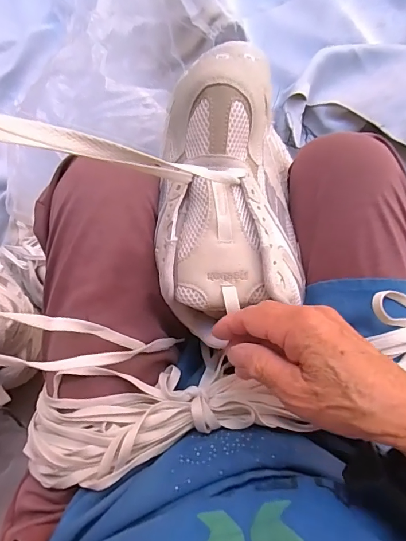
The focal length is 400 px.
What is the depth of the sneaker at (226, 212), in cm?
32.9
